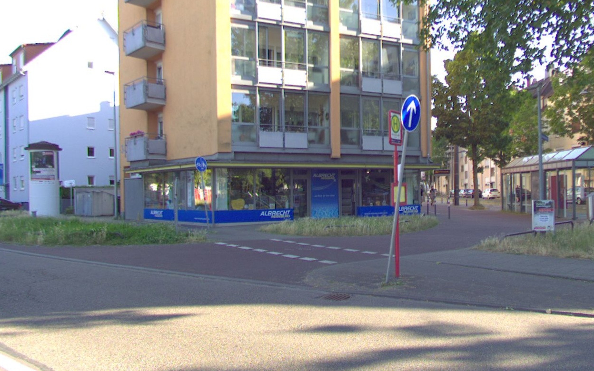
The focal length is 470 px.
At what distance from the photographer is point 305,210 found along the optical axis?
26352mm

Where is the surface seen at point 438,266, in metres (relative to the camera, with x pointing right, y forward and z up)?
(3.08, 10.06, -1.72)

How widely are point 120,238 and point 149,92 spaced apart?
35.2 ft

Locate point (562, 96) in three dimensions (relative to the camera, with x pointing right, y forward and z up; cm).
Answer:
(2351, 3985, 769)

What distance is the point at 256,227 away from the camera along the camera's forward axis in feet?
69.1

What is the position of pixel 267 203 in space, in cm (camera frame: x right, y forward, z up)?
(-143, 2422, -87)

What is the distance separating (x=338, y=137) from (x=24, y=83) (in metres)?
36.5

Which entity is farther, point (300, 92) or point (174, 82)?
point (174, 82)

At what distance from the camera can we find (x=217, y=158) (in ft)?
66.5

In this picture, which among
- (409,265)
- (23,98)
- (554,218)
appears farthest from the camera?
(23,98)

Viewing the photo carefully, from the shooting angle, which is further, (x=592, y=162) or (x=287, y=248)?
(x=592, y=162)

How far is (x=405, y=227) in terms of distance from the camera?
18323mm

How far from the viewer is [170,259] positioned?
39.7ft

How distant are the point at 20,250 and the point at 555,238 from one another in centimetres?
1526

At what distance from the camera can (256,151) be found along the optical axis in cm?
2069

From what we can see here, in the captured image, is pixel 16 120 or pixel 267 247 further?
pixel 16 120

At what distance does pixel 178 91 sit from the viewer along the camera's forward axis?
24.0m

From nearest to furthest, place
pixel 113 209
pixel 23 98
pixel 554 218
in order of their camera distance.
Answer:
1. pixel 554 218
2. pixel 113 209
3. pixel 23 98

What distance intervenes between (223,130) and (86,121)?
3295 centimetres

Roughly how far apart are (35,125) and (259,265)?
41.5 meters

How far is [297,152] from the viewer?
2134cm

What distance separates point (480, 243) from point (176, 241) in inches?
370

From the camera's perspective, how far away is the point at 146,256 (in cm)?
1288
